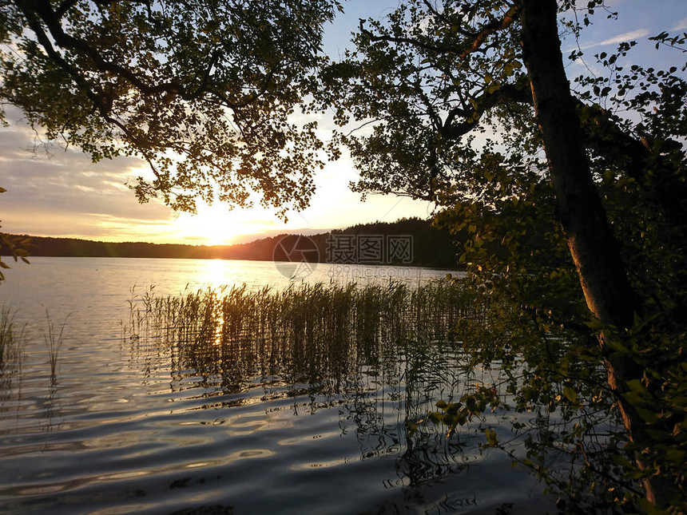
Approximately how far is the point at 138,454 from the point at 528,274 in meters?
5.64

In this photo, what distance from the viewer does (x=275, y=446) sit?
5.76m

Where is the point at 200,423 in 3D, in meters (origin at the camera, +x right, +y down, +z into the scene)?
(-2.41, 2.79, 6.64)

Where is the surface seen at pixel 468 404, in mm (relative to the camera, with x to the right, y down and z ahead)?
(901, 1059, 2848)

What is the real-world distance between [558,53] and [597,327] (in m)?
2.41

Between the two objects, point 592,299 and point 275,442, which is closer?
point 592,299

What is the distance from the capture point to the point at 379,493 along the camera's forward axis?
178 inches

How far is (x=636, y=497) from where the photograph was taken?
3.22 meters

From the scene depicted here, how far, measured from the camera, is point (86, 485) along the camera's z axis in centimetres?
461

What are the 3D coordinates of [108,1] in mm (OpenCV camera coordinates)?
(-5976, -6493, 10039)

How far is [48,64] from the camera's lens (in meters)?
9.61

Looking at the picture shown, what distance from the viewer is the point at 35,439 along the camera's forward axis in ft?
19.3

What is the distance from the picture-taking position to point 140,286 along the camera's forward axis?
3731 centimetres

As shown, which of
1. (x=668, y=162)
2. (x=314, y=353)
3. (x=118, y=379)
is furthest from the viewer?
(x=314, y=353)

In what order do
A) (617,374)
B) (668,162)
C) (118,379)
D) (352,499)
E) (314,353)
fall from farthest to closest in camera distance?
(314,353) → (118,379) → (352,499) → (668,162) → (617,374)

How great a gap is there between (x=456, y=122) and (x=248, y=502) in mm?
9793

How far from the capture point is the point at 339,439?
5984 mm

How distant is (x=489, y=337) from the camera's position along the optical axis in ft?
15.7

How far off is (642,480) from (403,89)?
10.1 meters

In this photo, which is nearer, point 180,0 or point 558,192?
point 558,192

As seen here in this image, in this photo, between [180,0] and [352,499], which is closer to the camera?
[352,499]

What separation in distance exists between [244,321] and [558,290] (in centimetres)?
1160

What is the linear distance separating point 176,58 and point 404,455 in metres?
11.0
